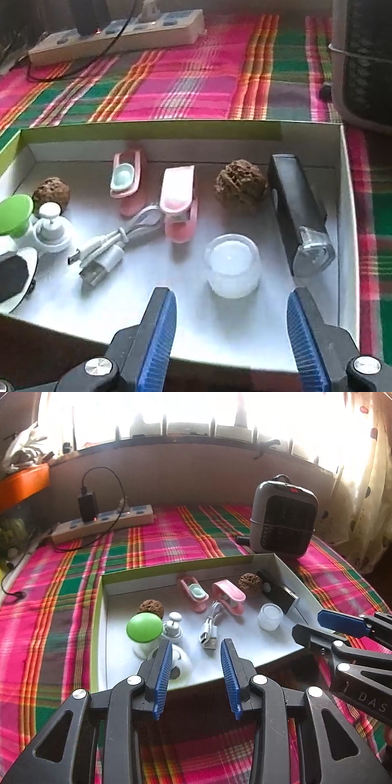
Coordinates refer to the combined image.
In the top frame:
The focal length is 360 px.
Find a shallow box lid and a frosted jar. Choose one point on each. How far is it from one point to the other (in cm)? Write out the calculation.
Shallow box lid: pixel (349, 225), depth ≈ 16.1 cm
Frosted jar: pixel (233, 265), depth ≈ 16.7 cm
Gap in the image plane ≈ 5.7 cm
Depth gap = 16.7 - 16.1 = 0.6 cm
Distance = √(gap in the image plane² + depth gap²) = √(5.7² + 0.6²) = 5.7 cm
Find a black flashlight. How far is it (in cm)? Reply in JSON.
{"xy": [297, 213], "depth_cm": 17.0}
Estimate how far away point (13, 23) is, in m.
0.492
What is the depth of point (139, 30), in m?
0.402
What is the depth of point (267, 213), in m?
0.206
